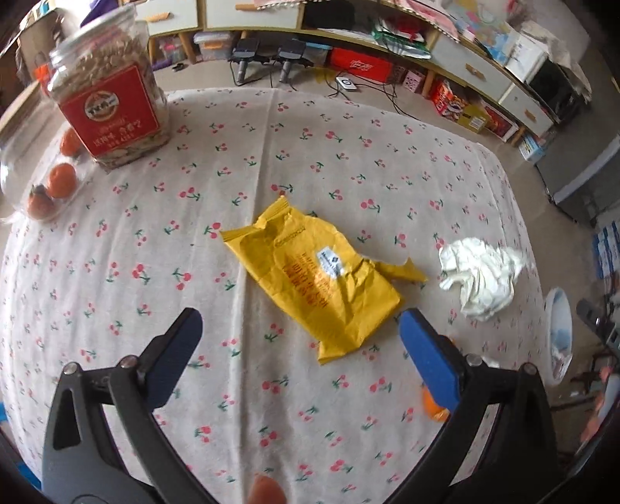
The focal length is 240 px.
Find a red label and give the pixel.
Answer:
(111, 97)

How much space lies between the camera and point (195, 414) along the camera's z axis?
0.397 ft

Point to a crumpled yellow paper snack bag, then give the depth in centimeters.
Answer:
(326, 279), 15.8 centimeters

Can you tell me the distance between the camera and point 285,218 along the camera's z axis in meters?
0.167

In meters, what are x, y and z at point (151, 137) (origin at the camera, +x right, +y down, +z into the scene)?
(-0.141, -0.102, 0.178)

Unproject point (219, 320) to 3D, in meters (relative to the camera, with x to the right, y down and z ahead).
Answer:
(-0.054, 0.052, 0.149)

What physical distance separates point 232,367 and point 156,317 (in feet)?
0.212

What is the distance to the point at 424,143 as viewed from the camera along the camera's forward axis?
0.251 m

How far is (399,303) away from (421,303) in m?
0.040

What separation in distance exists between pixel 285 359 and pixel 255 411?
4.4cm

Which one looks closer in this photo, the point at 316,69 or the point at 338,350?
the point at 338,350

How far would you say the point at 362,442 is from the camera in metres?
0.130

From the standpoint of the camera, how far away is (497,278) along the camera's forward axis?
0.151 m

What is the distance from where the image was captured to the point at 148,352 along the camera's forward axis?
67mm

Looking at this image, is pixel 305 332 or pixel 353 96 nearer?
pixel 305 332

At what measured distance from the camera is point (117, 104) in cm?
12.5

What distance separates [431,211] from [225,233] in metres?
0.193

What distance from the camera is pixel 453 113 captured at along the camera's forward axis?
2.703ft

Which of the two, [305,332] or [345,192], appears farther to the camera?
[345,192]

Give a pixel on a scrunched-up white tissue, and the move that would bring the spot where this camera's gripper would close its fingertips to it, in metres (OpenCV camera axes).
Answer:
(483, 277), offset (0.158, -0.006, 0.029)
